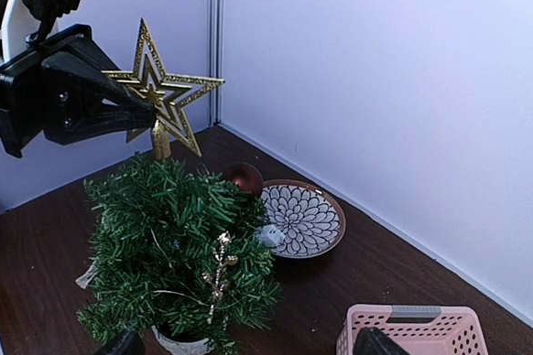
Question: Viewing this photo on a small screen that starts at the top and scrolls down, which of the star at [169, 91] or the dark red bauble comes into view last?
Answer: the dark red bauble

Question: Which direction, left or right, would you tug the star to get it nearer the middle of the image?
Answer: right

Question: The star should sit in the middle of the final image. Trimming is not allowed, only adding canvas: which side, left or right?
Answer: left

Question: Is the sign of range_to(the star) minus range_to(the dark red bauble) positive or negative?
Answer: negative

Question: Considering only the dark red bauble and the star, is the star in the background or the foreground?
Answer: the foreground

